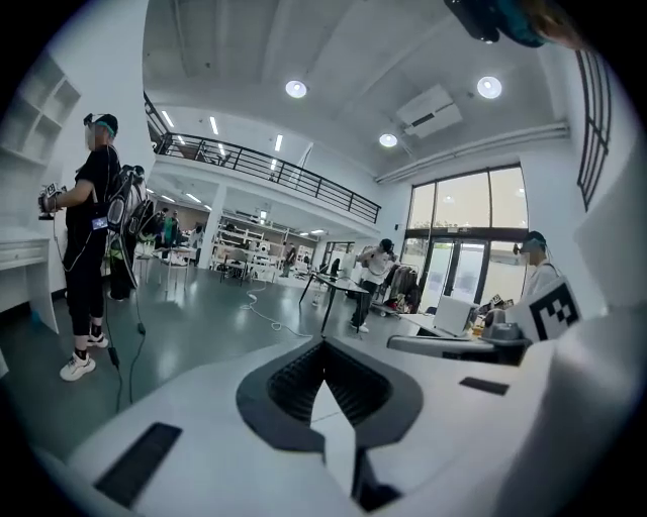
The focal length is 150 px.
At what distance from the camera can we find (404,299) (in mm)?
3704

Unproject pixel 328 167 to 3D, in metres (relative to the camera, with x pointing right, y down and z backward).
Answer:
(0.239, -3.415, -5.035)

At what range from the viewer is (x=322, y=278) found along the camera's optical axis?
2641 mm

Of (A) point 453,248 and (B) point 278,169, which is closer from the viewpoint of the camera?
(A) point 453,248

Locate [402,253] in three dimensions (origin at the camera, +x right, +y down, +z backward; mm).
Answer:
(2606, -218, -4546)

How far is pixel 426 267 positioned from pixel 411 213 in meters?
1.890

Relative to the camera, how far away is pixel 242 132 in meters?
4.896

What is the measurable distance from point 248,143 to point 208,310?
7413mm

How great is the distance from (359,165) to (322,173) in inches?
54.99

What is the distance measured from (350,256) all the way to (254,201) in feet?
13.497

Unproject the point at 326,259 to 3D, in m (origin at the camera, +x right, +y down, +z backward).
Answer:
(0.232, -0.087, -7.784)

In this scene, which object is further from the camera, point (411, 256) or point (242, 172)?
point (411, 256)

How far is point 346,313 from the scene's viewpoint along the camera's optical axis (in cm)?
327.1

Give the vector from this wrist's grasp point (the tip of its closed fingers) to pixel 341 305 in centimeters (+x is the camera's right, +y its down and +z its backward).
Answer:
(49.8, 109.9, -369.8)

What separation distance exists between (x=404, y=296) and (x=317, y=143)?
547.7cm

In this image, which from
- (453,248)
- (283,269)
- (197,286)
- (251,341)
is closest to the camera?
(251,341)

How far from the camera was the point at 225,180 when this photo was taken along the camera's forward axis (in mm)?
3474

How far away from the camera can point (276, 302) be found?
2919mm

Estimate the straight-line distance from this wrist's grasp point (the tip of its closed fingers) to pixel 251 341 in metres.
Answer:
1.788

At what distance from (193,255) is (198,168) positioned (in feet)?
8.080

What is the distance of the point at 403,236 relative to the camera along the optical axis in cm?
448.4

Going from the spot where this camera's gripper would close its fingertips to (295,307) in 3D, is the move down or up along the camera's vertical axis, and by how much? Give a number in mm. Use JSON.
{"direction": "down", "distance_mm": 878}

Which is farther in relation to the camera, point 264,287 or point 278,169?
point 278,169

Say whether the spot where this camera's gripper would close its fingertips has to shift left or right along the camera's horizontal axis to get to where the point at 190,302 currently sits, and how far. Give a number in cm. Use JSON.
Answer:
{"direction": "left", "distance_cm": 193.9}

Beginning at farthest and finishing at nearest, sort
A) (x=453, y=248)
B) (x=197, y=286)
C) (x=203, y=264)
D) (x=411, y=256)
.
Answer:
(x=411, y=256), (x=203, y=264), (x=453, y=248), (x=197, y=286)

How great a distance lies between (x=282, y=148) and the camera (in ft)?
18.882

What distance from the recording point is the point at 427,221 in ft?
12.954
